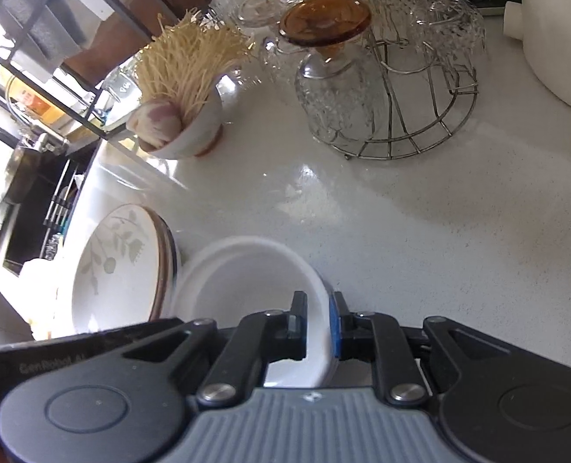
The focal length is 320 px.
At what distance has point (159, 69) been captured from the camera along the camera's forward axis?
1.060 ft

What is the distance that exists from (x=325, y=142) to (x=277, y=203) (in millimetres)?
74

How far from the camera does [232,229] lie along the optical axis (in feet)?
1.05

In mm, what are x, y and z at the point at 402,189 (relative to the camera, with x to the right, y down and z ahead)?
(95, -34, 248)

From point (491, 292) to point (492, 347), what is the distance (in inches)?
5.96

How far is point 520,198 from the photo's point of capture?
19.6 cm

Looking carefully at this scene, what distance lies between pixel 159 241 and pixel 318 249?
14.7cm

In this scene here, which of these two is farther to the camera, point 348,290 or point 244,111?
point 244,111

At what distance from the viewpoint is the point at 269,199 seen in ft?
1.02

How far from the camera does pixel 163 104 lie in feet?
1.03

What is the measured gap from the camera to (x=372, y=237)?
24.8 centimetres

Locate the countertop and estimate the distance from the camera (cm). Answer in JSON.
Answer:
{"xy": [418, 223], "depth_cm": 23.3}

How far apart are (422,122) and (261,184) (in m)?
0.17

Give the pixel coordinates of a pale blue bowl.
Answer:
[329,297]

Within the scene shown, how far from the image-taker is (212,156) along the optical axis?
37.8 centimetres

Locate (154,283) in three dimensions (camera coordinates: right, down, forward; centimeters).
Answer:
(-11.6, 4.7, 26.9)

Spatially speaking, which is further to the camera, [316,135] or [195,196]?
[195,196]

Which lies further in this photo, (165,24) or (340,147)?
(165,24)

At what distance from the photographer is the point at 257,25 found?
21.9cm
